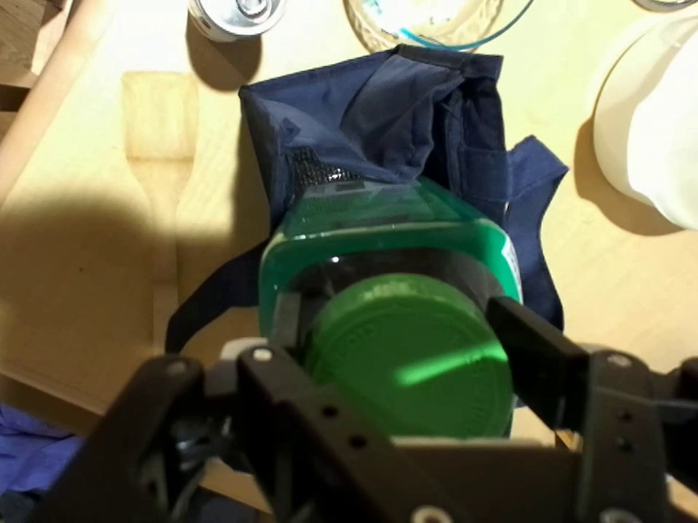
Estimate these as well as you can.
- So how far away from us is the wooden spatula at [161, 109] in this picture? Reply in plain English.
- The distance between the lens and the wooden spatula at [161, 109] is 45.0 cm.
